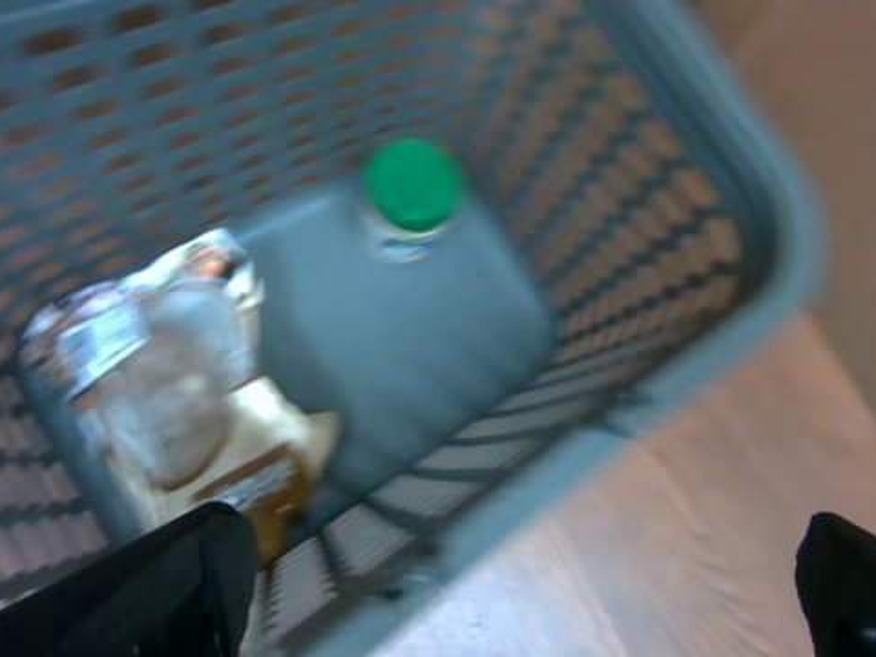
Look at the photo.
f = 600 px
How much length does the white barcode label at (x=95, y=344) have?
54 millimeters.

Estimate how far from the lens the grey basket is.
322 millimeters.

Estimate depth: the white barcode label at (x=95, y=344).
380 millimeters.

